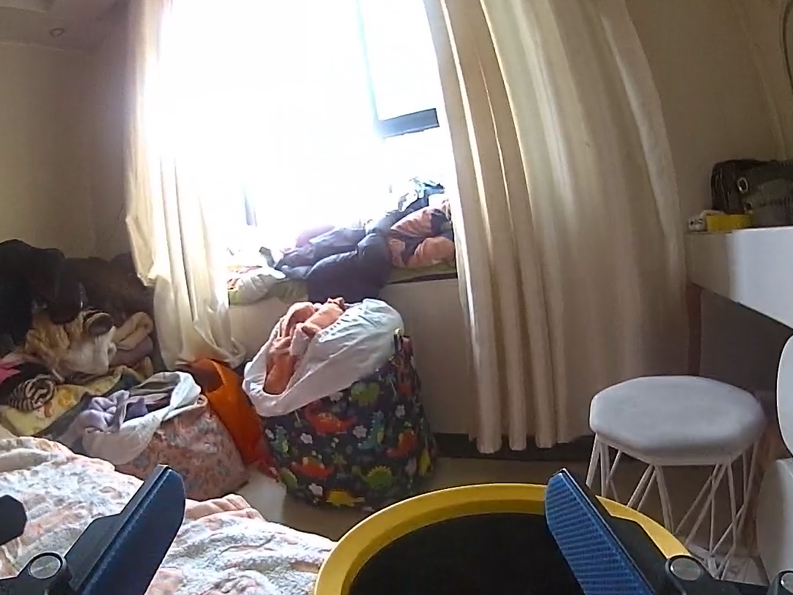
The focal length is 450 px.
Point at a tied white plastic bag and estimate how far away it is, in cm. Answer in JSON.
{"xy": [346, 351], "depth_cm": 119.6}
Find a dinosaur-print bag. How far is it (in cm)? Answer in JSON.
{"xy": [358, 447], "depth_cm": 122.9}
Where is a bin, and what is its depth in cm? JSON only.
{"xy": [468, 566], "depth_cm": 36.6}
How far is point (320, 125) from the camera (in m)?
2.33
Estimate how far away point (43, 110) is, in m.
2.00
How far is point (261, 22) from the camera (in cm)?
233.7
